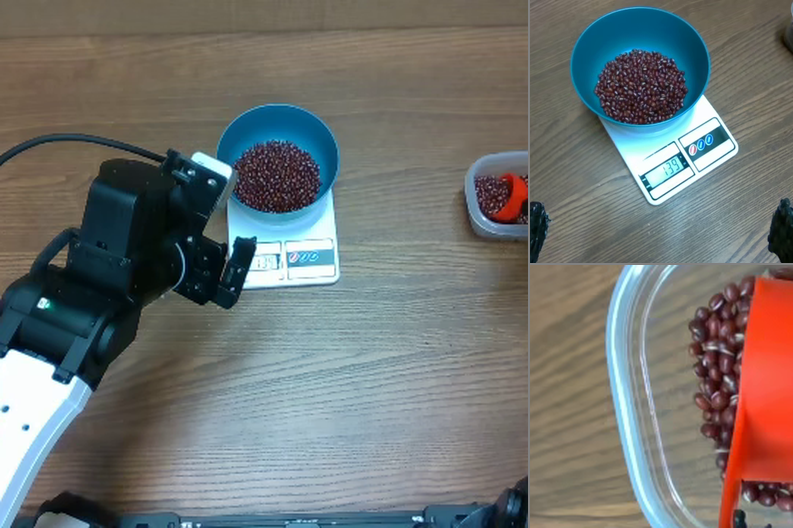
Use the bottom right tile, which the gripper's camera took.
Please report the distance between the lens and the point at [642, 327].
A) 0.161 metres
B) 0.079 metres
A) 0.161 metres
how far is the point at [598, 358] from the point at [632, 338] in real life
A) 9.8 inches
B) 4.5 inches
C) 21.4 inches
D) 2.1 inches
B) 4.5 inches
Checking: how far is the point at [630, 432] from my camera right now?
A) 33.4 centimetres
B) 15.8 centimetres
B) 15.8 centimetres
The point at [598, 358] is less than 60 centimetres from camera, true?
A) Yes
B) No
A) Yes
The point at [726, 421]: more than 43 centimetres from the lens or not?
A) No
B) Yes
A) No
